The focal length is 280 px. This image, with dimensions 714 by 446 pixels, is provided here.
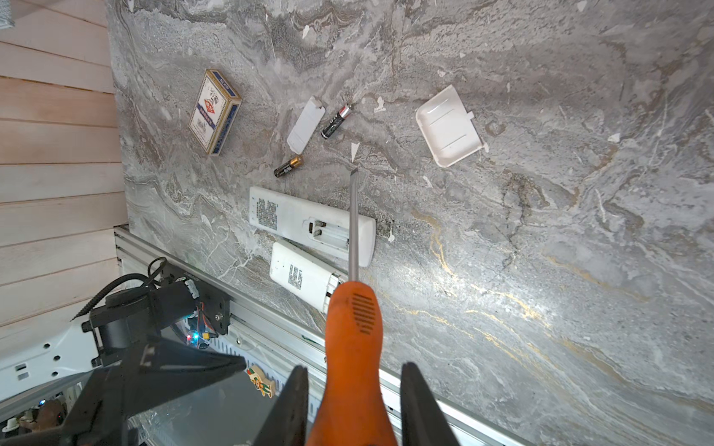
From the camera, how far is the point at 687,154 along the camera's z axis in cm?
18.0

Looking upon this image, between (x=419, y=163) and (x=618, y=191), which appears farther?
(x=419, y=163)

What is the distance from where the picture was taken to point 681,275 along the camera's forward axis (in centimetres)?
19.2

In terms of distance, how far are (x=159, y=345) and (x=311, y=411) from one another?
0.26m

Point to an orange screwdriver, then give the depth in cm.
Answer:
[352, 321], 10.1 cm

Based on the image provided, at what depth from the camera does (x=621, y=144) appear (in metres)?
0.19

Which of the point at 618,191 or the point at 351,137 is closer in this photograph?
the point at 618,191

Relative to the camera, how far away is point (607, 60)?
0.19 metres

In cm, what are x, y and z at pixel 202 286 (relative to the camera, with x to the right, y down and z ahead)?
(-26.3, 10.1, 47.6)

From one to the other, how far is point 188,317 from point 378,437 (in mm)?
530

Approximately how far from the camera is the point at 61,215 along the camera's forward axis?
571mm

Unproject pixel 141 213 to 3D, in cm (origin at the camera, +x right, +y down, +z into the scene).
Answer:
(-44.1, -1.9, 56.6)

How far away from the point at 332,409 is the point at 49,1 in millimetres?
804

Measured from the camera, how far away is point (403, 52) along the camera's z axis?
254 mm

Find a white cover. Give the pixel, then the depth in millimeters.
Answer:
(306, 124), 317 millimeters

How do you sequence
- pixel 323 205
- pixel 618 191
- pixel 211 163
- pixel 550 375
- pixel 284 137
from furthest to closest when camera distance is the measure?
1. pixel 211 163
2. pixel 284 137
3. pixel 323 205
4. pixel 550 375
5. pixel 618 191

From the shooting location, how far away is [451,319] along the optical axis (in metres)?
0.28

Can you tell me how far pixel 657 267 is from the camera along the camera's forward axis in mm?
197

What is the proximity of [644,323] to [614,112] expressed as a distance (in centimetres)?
14.0
